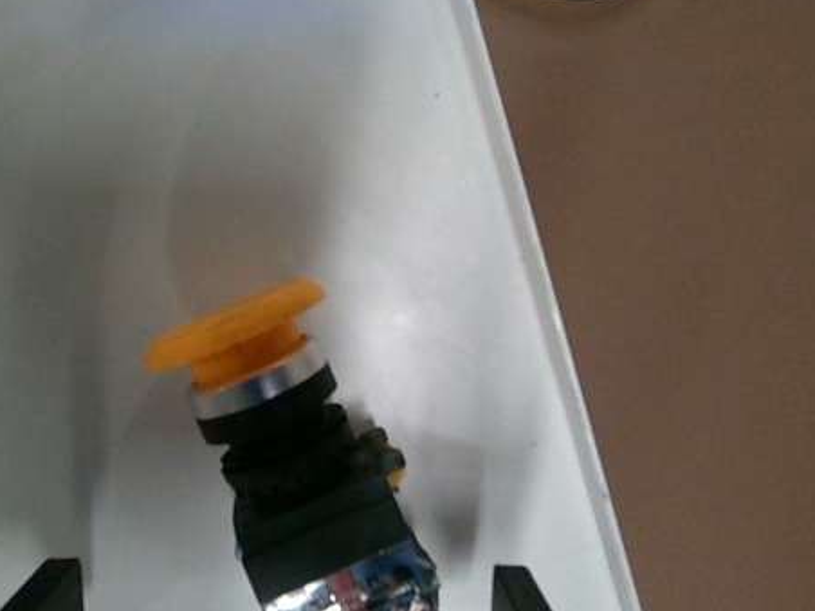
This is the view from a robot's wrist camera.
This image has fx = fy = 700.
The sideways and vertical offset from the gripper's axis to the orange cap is 7 millimetres left and 61 millimetres up.
